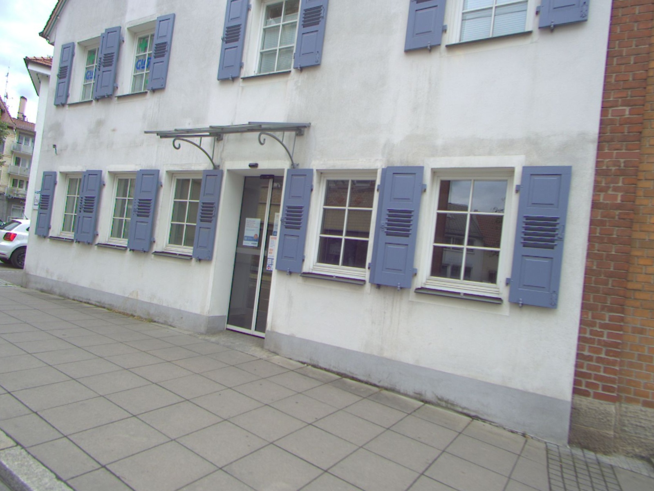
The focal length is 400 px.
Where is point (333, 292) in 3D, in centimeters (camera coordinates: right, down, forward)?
(8, 57, 507)

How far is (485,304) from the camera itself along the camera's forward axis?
422 cm

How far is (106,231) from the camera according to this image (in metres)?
7.66

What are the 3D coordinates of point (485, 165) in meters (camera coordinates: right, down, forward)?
(1.70, -0.83, 4.38)

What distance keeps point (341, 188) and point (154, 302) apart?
3673 millimetres

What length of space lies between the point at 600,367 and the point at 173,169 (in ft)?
20.8

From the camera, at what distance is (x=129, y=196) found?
753cm

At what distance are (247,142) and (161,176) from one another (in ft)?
6.14

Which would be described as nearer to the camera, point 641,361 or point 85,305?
point 641,361

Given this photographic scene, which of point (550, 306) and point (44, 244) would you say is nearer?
point (550, 306)

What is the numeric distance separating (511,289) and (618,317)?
0.93m

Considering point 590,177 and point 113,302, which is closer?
point 590,177

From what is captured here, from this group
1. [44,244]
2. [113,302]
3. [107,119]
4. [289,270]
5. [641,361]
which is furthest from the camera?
[44,244]

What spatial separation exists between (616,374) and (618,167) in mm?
1871

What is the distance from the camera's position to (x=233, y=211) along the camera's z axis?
6.33 meters

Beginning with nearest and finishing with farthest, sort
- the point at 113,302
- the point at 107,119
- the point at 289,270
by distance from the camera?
the point at 289,270, the point at 113,302, the point at 107,119

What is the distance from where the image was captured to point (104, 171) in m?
7.66

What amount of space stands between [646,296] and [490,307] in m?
1.37

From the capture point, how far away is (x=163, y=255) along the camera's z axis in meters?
6.54

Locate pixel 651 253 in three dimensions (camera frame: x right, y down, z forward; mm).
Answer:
(3041, 71, 3820)

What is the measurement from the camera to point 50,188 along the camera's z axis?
8.41 metres

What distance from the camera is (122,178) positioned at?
25.1ft

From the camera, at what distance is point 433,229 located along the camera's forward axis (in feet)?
15.5
